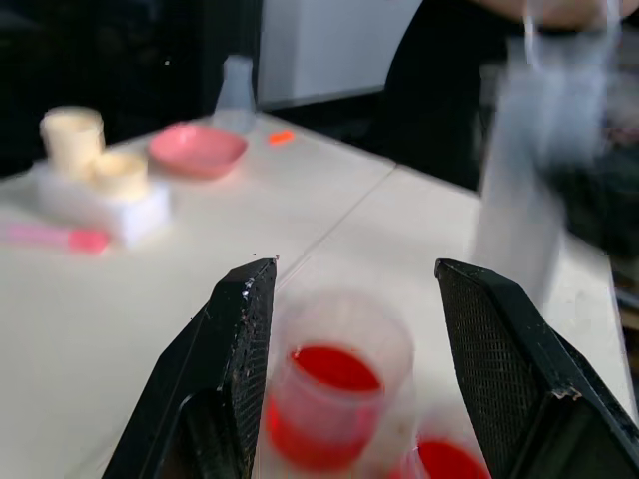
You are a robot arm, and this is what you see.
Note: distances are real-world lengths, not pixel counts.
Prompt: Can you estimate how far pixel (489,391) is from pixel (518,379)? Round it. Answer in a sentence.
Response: The 3D distance between pixel (518,379) and pixel (489,391) comes to 1 centimetre.

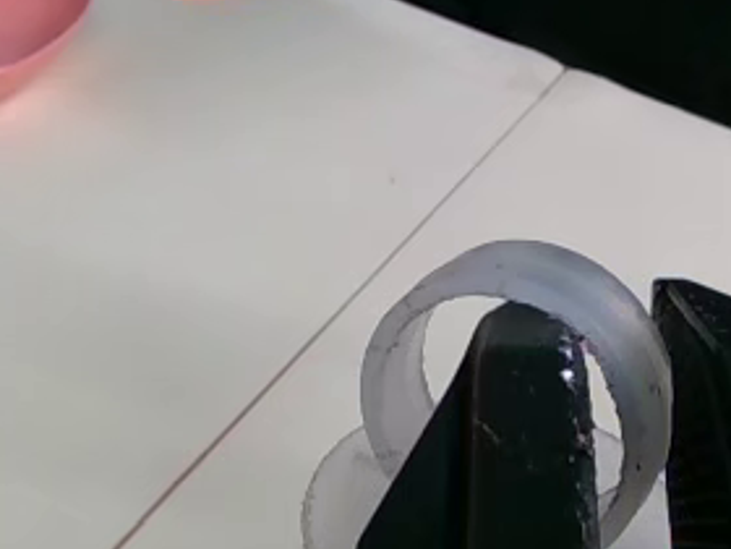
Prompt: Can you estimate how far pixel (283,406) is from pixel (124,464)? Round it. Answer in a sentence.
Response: The 3D distance between pixel (124,464) and pixel (283,406) comes to 6 centimetres.

